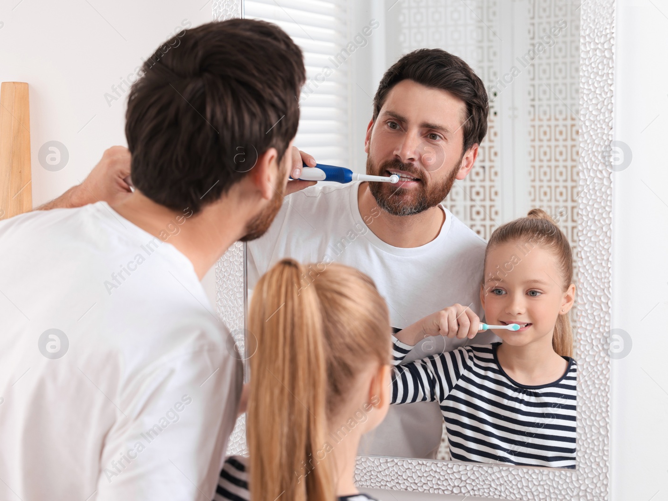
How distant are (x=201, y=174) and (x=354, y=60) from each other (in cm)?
38

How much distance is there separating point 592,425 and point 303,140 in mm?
554

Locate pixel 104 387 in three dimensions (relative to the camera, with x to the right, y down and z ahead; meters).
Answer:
(-0.19, 0.11, 0.48)

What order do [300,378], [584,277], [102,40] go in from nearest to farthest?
1. [300,378]
2. [584,277]
3. [102,40]

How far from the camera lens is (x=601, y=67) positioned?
2.40 ft

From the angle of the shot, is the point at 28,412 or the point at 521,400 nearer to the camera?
the point at 28,412

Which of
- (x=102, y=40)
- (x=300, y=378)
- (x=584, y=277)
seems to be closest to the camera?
(x=300, y=378)

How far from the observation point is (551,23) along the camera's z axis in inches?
29.4

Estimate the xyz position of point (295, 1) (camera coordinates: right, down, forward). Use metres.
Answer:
(-0.06, -0.37, 0.86)

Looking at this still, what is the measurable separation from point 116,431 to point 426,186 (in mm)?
498

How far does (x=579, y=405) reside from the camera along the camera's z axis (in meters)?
0.76

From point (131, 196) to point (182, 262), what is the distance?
11 cm

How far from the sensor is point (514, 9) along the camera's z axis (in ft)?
2.50

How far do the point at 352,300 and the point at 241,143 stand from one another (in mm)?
173

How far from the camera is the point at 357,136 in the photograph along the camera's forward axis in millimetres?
821

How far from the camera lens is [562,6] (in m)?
0.74

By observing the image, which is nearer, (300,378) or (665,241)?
(300,378)

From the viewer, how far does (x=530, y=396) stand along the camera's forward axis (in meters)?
0.78

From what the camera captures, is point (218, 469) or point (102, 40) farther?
point (102, 40)

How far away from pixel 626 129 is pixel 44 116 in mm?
933

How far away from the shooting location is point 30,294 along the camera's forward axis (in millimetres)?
513

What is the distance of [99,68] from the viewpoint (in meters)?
0.99

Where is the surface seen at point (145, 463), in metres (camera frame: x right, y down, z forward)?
(-0.15, 0.17, 0.46)
